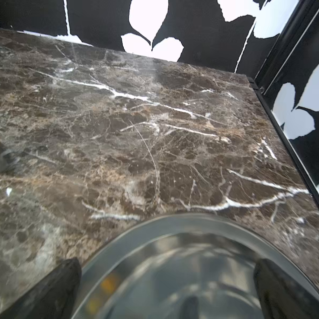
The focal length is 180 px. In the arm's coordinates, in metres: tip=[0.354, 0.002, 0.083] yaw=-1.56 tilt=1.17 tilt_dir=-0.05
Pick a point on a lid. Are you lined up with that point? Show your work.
Lid: at (189, 248)
Spot straight below the gripper: (152, 288)
Error right in the image: about 0.033 m
Error up in the image: about 0.032 m
Image right, in the arm's axes = (cos(yaw), sin(yaw)) = (cos(-1.56), sin(-1.56)) = (0.011, -1.000)
Image up, in the arm's axes = (-sin(yaw), cos(yaw)) = (1.000, 0.011)
Move = error right * image right + error up * image up = 0.033 * (0.011, -1.000) + 0.032 * (1.000, 0.011) = (0.032, -0.033) m
Goal = tip + move = (0.354, 0.002) + (0.032, -0.033) = (0.386, -0.031) m
Length of the move = sqrt(0.032^2 + (-0.033)^2) = 0.046 m
Lined up (within 0.02 m)? 0.046 >= 0.02, so no
